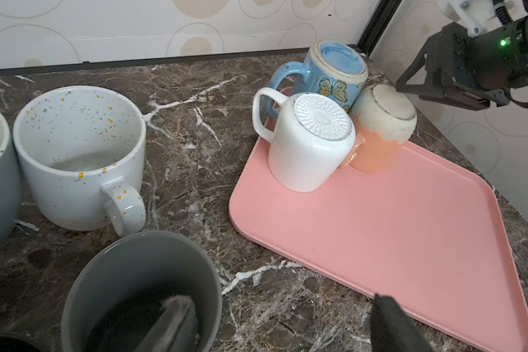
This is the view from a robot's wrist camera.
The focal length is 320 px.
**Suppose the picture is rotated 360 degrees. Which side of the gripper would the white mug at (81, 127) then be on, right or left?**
left

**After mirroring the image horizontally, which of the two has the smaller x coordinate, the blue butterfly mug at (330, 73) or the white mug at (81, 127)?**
the blue butterfly mug

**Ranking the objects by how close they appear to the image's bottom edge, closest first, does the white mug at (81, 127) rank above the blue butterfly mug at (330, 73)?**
yes

